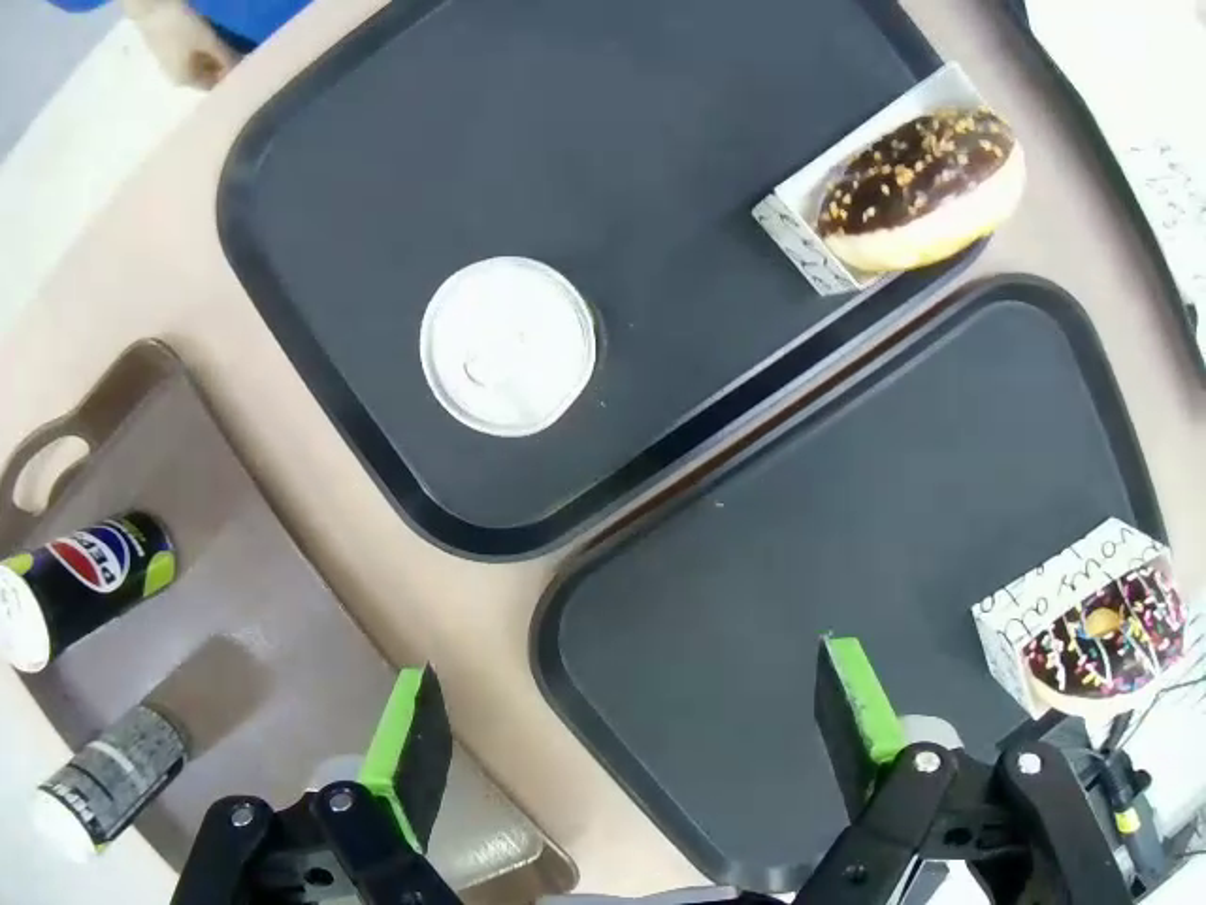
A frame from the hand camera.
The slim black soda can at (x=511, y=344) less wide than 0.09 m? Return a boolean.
true
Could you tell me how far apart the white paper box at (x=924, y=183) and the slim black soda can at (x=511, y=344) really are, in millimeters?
152 mm
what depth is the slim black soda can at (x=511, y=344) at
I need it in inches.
7.6 in
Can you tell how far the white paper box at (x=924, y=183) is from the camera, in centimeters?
20.6 cm
